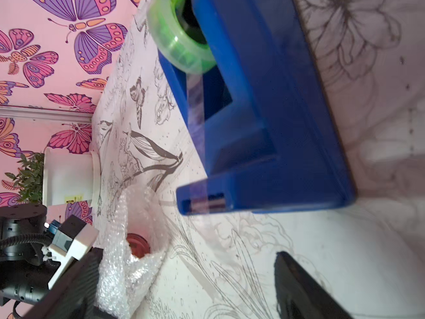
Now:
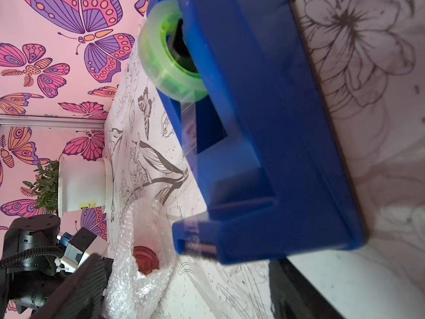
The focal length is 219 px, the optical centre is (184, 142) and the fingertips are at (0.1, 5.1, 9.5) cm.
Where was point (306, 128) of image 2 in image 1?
[303, 97]
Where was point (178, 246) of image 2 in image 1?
[182, 210]
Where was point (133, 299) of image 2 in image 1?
[125, 284]
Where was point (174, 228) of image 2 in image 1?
[179, 192]
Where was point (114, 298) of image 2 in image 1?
[105, 284]
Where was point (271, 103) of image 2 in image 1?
[273, 71]
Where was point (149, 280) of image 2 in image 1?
[141, 264]
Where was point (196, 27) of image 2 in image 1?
out of view
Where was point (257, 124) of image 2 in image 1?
[261, 88]
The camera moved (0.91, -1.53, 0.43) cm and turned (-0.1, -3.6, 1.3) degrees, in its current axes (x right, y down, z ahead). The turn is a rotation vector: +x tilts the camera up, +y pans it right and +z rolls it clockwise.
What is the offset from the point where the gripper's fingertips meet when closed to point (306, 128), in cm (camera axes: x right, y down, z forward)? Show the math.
In image 1: (303, 97)
Lens distortion: small, but non-square pixels can throw off triangulation
Estimated depth: about 9.5 cm
Right of the camera = (x - centre x) * depth / focal length = (306 - 184) * 9.5 / 219 = 5.3 cm
Down from the camera = (y - centre y) * depth / focal length = (128 - 142) * 9.5 / 219 = -0.6 cm
Offset = (right, down, depth) - fingertips = (5.3, -0.6, 9.5) - (0.1, 5.1, 9.5) = (5.2, -5.7, 0.0) cm
Is that point where the fingertips would close? no
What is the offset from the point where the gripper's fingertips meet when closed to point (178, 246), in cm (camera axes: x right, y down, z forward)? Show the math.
In image 1: (182, 210)
Lens distortion: small
Corrected for the turn = (182, 210) rotated by (0.1, 3.6, -1.3) degrees = (197, 210)
Parallax in y = 210 - 246 = -36 px
Pixels from centre = 210 - 142 = 68 px
Depth = (focal length * move down - pixels from centre * move ahead) / parallax = (219 * (-1.53) - 68 * 0.43) / (-36) = (-335.07 - 29.24) / (-36) = -364.31 / (-36) = 10.1 cm
Right of the camera: about -0.3 cm
Down from the camera: about 4.5 cm
Offset = (right, down, depth) - fingertips = (-0.3, 4.5, 10.1) - (0.1, 5.1, 9.5) = (-0.4, -0.6, 0.6) cm
Is that point where the fingertips would close? maybe
